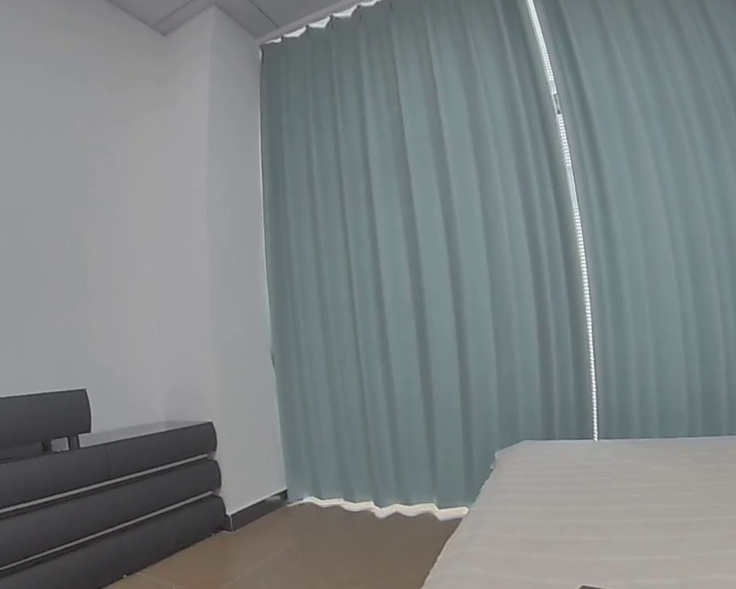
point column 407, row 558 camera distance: 1.4 m
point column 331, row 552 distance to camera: 1.5 m
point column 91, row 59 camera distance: 1.9 m
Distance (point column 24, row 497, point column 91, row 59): 2.1 m
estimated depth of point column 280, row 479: 2.2 m
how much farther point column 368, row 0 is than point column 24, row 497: 1.3 m
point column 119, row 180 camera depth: 2.1 m
